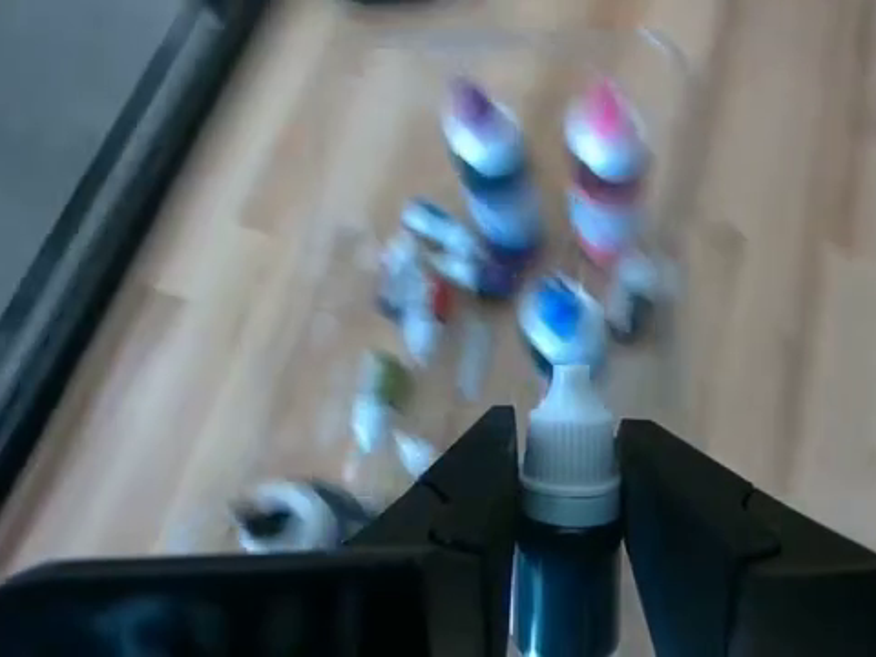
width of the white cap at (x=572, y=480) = 0.5 in
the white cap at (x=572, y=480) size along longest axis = 1.0 in
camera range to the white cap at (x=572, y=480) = 3.5 in
